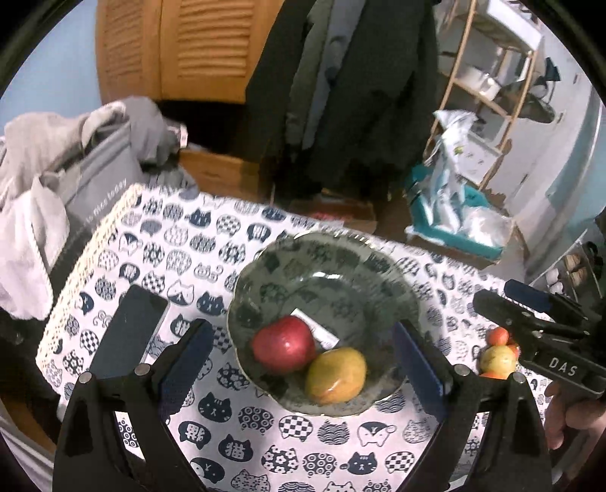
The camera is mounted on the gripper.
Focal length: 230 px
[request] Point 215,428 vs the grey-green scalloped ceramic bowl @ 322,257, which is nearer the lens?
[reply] point 215,428
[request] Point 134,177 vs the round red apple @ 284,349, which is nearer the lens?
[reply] round red apple @ 284,349
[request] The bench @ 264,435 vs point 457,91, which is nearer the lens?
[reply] bench @ 264,435
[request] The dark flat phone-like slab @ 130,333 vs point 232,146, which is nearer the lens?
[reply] dark flat phone-like slab @ 130,333
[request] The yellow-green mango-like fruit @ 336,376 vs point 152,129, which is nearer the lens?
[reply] yellow-green mango-like fruit @ 336,376
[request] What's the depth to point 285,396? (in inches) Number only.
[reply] 9.1
